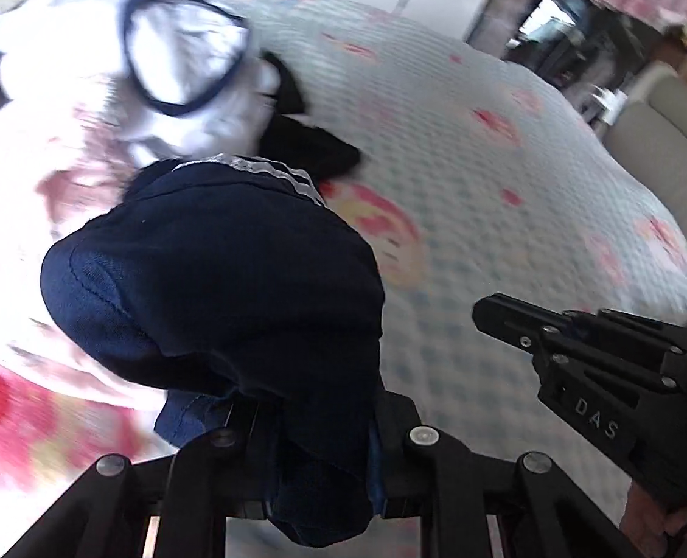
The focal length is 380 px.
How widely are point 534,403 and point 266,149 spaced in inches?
12.88

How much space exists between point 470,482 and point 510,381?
25.7cm

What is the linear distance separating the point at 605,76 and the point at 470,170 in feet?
4.425

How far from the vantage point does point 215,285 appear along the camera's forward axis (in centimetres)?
8.5

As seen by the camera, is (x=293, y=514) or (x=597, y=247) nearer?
(x=293, y=514)

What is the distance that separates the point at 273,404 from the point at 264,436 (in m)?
0.010

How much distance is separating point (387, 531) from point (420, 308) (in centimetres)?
17.0

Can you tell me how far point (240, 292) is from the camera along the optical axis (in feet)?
0.287

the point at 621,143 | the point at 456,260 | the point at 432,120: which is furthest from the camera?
the point at 621,143

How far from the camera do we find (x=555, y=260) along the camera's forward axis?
0.449 m

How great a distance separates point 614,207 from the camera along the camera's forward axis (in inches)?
26.73

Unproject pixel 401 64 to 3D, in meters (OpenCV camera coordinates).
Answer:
(0.125, -0.437, 0.673)

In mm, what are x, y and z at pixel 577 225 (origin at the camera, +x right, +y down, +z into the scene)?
(416, -91, 567)

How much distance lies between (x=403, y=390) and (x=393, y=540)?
0.099 metres

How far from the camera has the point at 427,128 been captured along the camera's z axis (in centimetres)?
51.8

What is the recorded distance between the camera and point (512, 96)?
33.62 inches

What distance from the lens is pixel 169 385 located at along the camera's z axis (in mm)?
89

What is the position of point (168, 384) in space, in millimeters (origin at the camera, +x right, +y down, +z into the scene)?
(-46, 28, 89)

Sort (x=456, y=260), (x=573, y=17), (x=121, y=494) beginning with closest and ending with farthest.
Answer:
(x=121, y=494), (x=456, y=260), (x=573, y=17)

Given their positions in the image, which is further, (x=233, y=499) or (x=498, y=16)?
(x=498, y=16)

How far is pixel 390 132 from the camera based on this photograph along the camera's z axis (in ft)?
1.510

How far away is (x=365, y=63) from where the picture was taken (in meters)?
0.590

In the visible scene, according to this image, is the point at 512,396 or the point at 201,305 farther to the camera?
the point at 512,396
